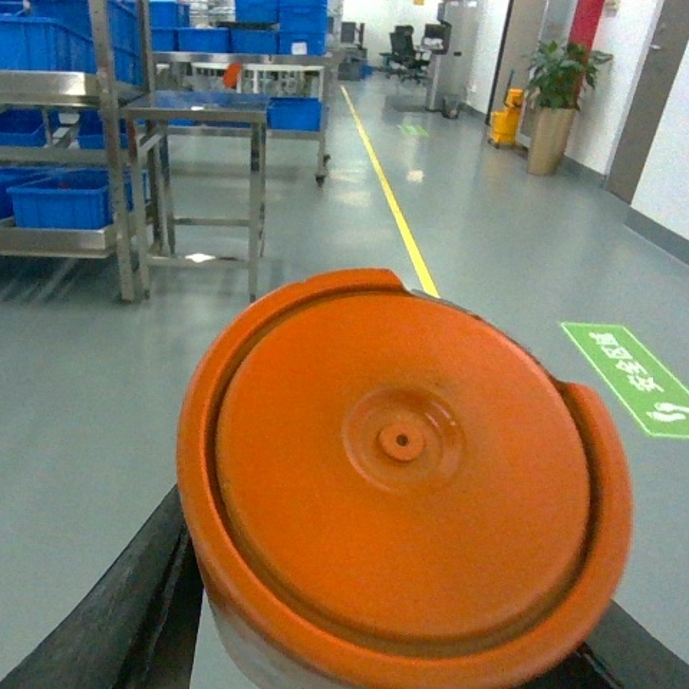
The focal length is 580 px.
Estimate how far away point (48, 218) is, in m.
2.142
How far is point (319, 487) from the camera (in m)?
0.065
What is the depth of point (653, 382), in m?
1.991
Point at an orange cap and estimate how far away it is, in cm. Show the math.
Pixel: (408, 501)
Opposite edges: (198, 369), (596, 622)
Apparent span = sqrt((596 - 198)**2 + (622 - 369)**2) = 472 px
True span ~ 5.1 cm
Distance = focal length * true span / apparent span = 580 * 5.1 / 472 = 6.3 cm
